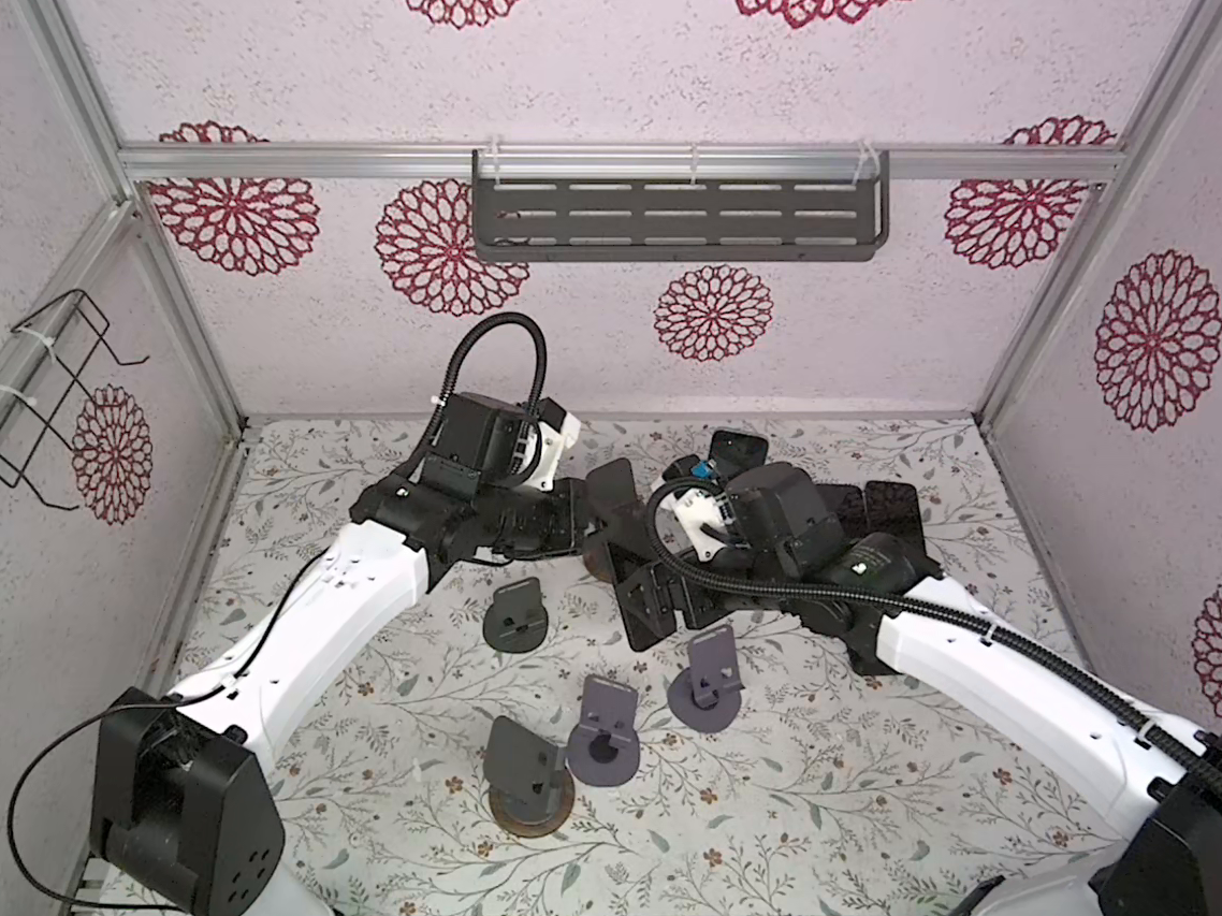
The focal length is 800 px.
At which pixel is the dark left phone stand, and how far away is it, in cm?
(517, 621), 96.1 cm
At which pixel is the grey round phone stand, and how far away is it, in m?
(606, 751), 0.888 m
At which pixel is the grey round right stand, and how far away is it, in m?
(706, 696), 0.892 m
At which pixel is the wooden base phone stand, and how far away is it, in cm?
(532, 786), 80.8 cm
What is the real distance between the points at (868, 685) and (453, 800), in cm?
50.3
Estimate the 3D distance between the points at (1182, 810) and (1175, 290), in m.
0.730
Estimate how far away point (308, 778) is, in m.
0.885
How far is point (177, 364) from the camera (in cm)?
114.1
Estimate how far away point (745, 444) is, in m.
0.998
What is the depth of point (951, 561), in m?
1.073
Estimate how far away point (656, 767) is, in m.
0.895
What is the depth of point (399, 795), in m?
0.876
